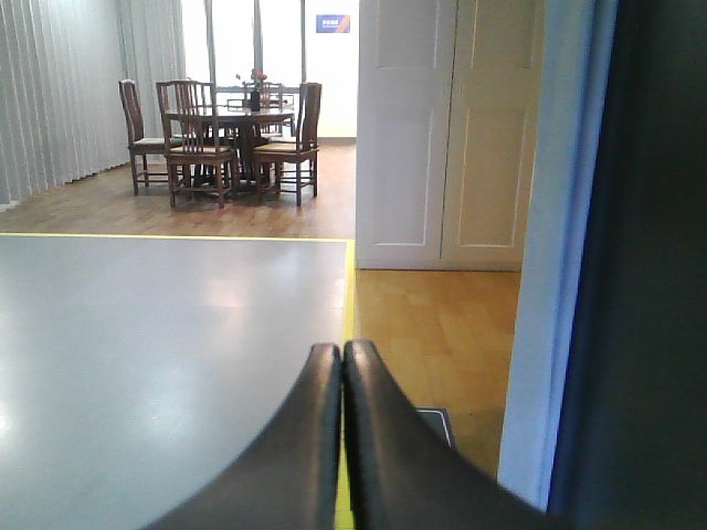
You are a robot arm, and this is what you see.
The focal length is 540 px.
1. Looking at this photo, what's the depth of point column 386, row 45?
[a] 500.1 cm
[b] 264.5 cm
b
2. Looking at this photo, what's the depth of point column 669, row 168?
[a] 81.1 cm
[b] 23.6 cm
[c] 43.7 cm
a
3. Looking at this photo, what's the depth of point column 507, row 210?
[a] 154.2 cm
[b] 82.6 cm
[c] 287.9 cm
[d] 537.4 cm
c
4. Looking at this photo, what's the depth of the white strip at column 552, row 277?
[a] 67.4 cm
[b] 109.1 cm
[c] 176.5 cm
b
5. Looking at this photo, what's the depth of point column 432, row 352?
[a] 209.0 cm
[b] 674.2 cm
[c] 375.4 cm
a
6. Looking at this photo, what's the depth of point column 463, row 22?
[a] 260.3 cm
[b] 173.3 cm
a
